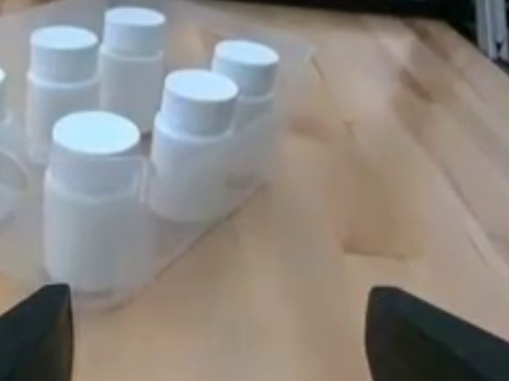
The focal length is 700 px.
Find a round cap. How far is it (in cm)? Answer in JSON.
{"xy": [60, 41], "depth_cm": 36.3}
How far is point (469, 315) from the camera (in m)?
0.28
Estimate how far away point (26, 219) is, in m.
0.29
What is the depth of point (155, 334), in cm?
25.0
